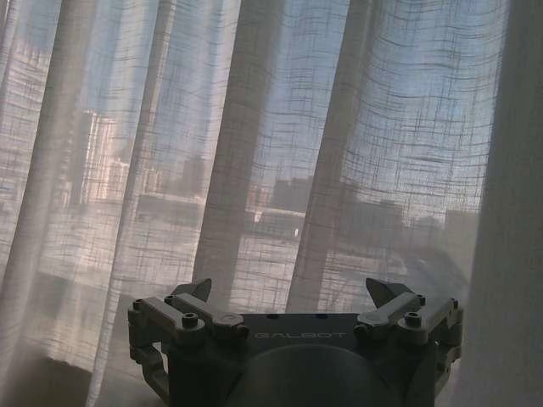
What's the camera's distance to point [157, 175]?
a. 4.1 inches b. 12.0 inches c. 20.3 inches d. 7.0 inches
c
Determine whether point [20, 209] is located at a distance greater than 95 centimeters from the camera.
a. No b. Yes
a
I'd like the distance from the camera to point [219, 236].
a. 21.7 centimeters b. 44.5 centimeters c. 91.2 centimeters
b
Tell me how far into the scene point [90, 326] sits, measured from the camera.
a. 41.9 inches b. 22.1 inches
b
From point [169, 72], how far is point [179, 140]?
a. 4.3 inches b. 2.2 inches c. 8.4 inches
a
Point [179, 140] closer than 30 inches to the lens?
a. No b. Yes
b
